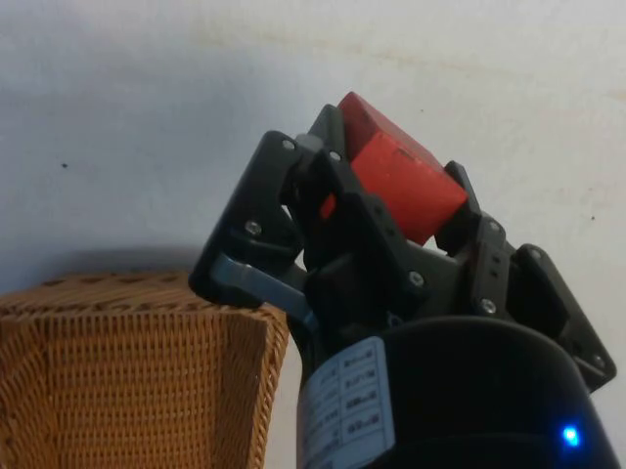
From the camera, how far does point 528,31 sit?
369 millimetres

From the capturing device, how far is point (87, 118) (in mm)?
335

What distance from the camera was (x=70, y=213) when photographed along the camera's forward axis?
0.37 m

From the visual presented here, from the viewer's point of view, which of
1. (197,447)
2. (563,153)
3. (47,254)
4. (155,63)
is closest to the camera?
(155,63)

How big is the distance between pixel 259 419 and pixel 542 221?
0.860 feet

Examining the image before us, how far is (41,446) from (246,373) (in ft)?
0.57

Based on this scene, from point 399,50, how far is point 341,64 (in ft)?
0.12

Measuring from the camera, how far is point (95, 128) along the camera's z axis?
34.0cm

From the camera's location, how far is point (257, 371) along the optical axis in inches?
15.99

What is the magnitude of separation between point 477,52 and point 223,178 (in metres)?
0.18

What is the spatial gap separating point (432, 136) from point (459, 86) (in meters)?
0.04

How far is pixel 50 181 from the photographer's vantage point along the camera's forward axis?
0.35 meters

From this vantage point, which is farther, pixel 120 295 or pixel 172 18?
pixel 120 295

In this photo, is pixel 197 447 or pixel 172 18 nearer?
pixel 172 18

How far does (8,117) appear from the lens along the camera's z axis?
1.067 ft

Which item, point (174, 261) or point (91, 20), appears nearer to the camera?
point (91, 20)

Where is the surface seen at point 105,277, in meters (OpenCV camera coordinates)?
(-0.134, 0.021, 0.381)

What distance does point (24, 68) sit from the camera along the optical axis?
313mm

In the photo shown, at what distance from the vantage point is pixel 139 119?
342mm

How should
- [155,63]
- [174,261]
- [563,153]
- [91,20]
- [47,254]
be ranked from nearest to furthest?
[91,20] → [155,63] → [47,254] → [174,261] → [563,153]

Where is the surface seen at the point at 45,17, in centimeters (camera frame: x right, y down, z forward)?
(-13.5, -11.4, 30.1)

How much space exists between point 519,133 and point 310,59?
0.527 feet

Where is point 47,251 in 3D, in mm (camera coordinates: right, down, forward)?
(-169, 4, 378)
